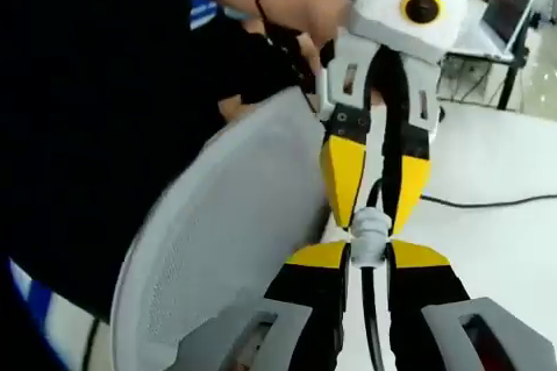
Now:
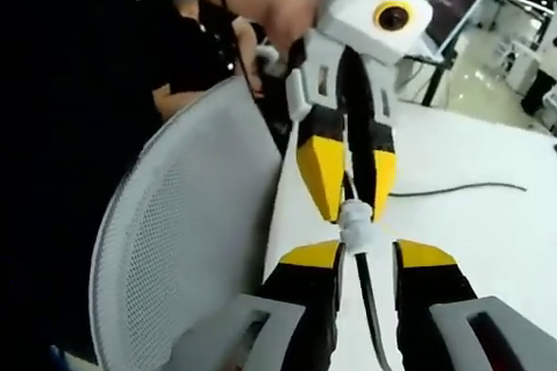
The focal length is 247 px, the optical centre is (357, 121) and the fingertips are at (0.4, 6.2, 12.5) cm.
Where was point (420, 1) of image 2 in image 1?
out of view
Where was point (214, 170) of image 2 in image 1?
[269, 177]
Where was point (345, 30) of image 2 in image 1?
[373, 26]
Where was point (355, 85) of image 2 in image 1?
[390, 85]
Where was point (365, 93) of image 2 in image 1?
[400, 93]
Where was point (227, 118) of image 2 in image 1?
[285, 126]
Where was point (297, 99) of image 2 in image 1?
[321, 99]
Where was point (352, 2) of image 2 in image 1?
out of view
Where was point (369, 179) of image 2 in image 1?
[395, 187]
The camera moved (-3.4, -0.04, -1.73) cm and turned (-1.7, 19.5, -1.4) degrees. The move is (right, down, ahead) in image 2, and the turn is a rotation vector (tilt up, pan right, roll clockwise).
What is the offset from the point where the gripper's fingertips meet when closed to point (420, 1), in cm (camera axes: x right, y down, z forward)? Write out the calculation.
Same point in image 1: out of view, so can't triangulate
Estimated depth ≈ 15.2 cm
Right of the camera ≈ 4.3 cm
Down from the camera ≈ -8.3 cm
Offset = (right, down, depth) − fingertips = (4.3, -8.3, 15.2) − (0.4, 6.2, 12.5) = (3.9, -14.5, 2.7) cm
Would closing now pinch that exact spot? no
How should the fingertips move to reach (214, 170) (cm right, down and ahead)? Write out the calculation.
Same point in image 1: (269, 177)
Lens distortion: too large to triangulate
Estimated depth ≈ 26.4 cm
Right of the camera ≈ -17.8 cm
Down from the camera ≈ 6.0 cm
Offset = (right, down, depth) − fingertips = (-17.8, 6.0, 26.4) − (0.4, 6.2, 12.5) = (-18.2, -0.2, 13.9) cm
Would closing now pinch that exact spot? no
